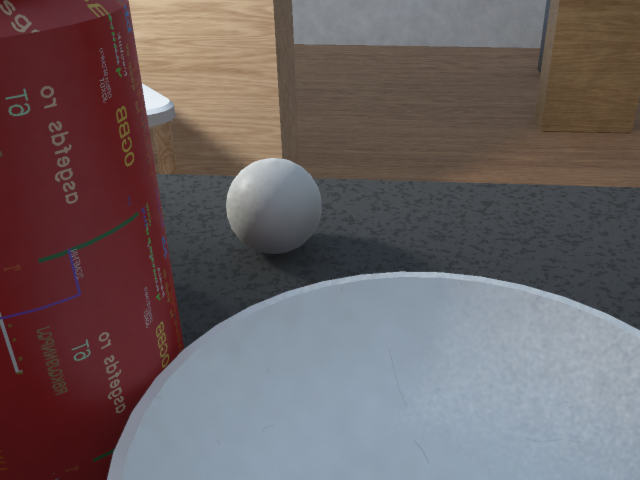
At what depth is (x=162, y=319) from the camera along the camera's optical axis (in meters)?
0.157

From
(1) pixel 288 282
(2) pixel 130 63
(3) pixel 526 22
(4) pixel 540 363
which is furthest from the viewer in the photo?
(3) pixel 526 22

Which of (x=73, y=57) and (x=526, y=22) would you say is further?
(x=526, y=22)

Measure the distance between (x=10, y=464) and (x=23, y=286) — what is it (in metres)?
0.045

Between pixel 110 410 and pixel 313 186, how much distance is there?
0.414ft

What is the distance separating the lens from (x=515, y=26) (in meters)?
3.209

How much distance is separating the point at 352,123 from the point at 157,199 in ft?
7.198

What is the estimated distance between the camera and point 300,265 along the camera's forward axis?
0.254 m

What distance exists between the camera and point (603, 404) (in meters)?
0.165

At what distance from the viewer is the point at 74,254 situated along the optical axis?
12.8 centimetres

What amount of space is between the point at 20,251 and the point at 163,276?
4.0 cm

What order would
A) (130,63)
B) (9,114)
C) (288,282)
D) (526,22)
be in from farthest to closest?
(526,22), (288,282), (130,63), (9,114)

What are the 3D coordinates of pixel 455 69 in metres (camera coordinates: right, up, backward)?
(0.606, 0.763, -2.916)

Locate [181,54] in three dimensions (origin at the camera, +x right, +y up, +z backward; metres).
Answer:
(-0.271, 0.363, -1.276)

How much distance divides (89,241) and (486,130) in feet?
7.195

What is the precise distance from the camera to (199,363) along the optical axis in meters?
0.165

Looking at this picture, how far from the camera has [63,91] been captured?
0.382 ft

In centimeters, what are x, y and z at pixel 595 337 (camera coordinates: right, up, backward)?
(7.3, -2.6, -17.3)

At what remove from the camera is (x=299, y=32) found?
3429mm

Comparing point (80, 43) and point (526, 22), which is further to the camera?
point (526, 22)

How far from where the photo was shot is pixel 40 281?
12.6 centimetres

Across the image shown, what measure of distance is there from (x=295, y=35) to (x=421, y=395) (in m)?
3.451

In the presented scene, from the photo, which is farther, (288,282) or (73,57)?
(288,282)
